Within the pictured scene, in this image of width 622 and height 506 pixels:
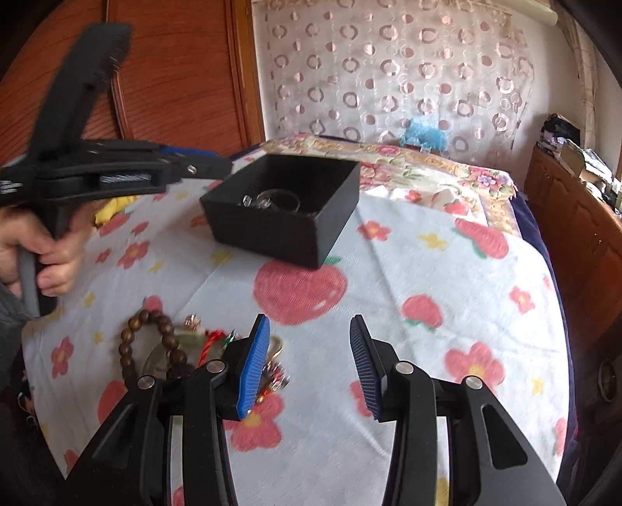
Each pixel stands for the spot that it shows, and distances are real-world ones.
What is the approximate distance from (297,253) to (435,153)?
181.7 cm

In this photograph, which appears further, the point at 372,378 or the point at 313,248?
the point at 313,248

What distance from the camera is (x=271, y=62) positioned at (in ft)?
5.275

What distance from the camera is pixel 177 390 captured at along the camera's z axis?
67 mm

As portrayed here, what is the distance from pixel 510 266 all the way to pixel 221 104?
53.04 inches

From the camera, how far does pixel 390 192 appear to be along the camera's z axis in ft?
2.750

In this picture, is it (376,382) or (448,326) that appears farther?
(448,326)

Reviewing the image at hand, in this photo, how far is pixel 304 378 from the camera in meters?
0.143

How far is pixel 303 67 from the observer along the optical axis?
1.576 metres

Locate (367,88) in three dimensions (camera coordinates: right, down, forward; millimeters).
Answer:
(468, -1409, 1530)

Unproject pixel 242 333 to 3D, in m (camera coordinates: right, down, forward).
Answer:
(-0.051, 0.053, 0.170)

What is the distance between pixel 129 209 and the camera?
359 millimetres

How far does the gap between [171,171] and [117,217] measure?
0.369 m

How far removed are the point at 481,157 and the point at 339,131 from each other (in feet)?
4.129

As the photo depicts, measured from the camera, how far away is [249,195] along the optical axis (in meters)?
0.279

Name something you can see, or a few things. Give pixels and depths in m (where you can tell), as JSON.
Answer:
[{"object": "strawberry-print bedsheet", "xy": [408, 273], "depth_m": 0.201}, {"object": "brown wooden bead bracelet", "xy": [156, 338]}, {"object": "open black square box", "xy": [248, 229], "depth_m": 0.212}]

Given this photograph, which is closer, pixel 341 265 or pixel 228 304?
pixel 228 304

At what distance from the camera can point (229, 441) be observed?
11.1 cm
